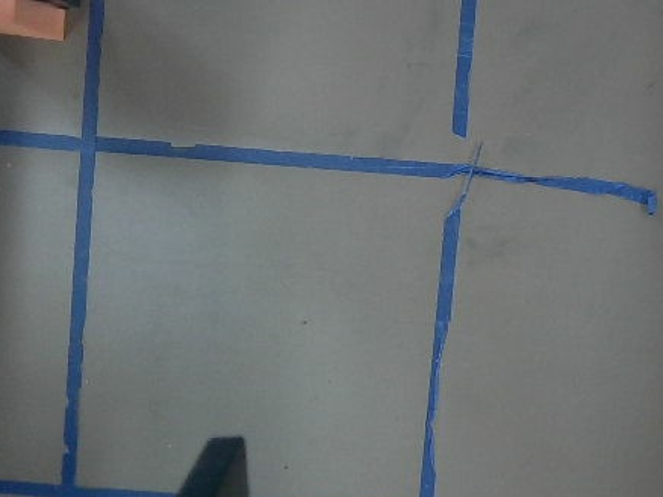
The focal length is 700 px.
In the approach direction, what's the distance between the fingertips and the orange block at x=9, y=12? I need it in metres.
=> 0.255m
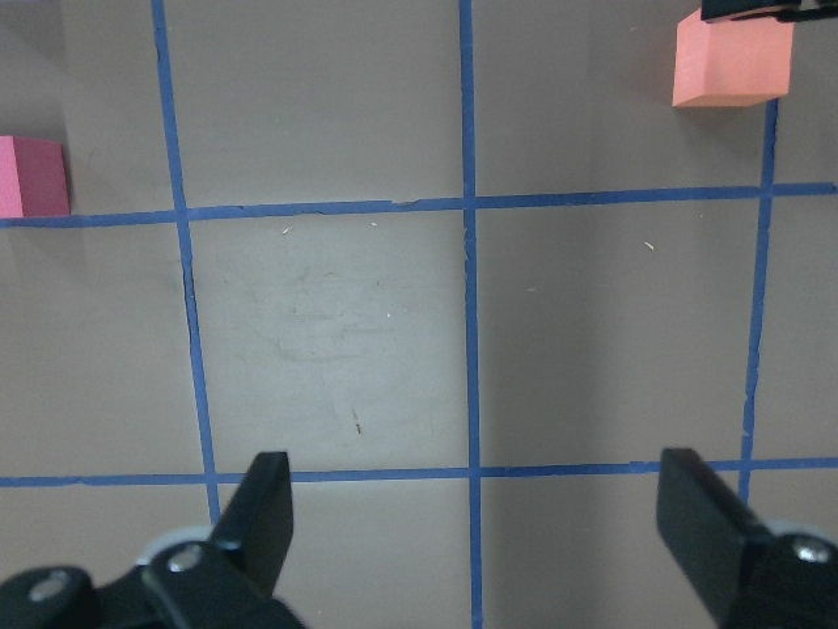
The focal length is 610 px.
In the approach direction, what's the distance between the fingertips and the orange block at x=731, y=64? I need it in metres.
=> 0.300m
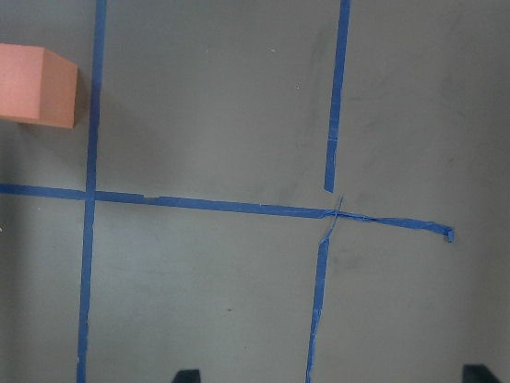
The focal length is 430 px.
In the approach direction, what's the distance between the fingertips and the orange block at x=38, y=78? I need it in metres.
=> 0.228m
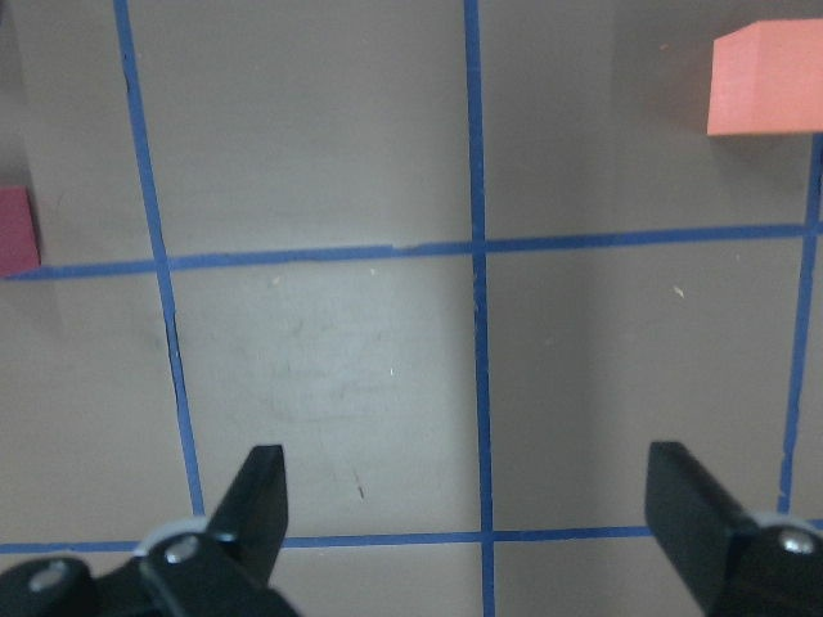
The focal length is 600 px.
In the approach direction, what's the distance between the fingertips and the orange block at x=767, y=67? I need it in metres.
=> 0.232m
